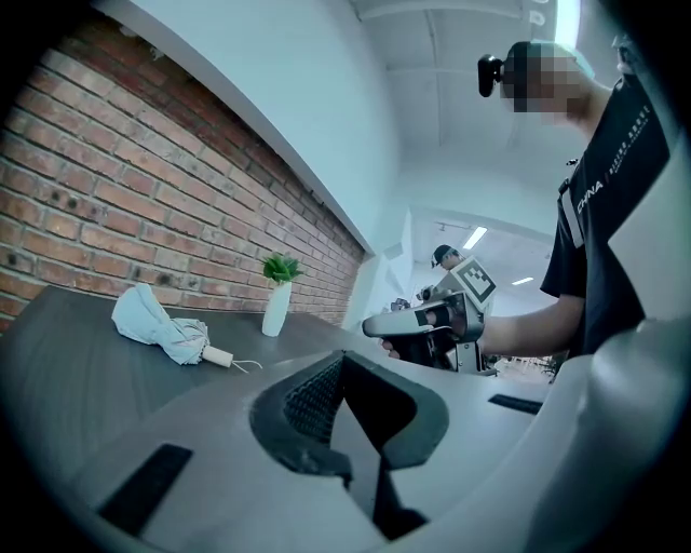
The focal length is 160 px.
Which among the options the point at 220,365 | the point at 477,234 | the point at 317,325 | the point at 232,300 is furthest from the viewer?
the point at 477,234

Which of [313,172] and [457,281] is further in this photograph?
[313,172]

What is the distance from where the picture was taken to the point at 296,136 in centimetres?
50.6

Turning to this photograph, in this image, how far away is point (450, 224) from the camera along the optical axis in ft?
10.806

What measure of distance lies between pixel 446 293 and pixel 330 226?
1.009 meters

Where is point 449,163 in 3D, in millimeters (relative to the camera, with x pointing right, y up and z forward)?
(1328, 1403, 1648)

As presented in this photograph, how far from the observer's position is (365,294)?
1.706 meters

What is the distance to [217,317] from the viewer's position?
489mm

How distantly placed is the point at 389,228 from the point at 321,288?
1.072 m

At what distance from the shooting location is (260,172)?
0.560 metres

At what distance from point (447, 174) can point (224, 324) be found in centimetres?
246.8

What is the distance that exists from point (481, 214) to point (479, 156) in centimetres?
93.6

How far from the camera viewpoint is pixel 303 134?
0.534m

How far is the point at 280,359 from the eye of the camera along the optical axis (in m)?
0.412

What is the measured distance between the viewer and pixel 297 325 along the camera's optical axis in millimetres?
752

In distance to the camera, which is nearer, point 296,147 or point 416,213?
point 296,147

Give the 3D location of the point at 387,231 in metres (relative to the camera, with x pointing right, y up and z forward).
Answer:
(0.459, 0.463, 1.757)

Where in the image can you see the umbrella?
(160, 324)
